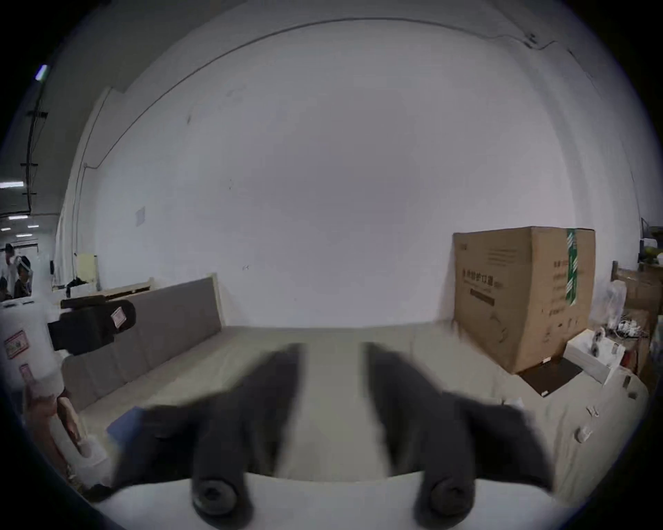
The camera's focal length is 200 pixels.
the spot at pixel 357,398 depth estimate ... 50.8 centimeters.
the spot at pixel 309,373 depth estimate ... 66.5 centimeters.
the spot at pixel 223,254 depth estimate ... 119.5 centimeters.
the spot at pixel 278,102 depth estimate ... 102.6 centimeters.
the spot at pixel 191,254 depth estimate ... 124.6 centimeters.
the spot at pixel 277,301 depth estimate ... 116.2 centimeters.
